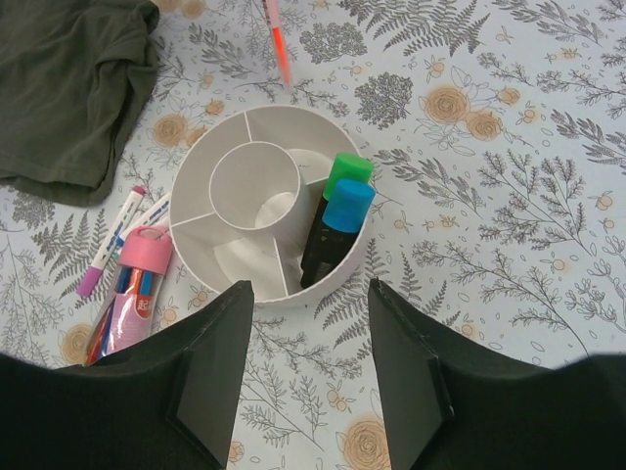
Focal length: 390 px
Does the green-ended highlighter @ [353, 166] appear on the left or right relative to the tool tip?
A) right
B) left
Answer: A) right
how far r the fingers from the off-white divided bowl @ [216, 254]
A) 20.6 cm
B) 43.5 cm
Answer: A) 20.6 cm
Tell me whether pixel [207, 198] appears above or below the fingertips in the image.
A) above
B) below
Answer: A) above
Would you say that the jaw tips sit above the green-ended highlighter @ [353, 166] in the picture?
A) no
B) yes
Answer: A) no
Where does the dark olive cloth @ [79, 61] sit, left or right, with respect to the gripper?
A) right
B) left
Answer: B) left
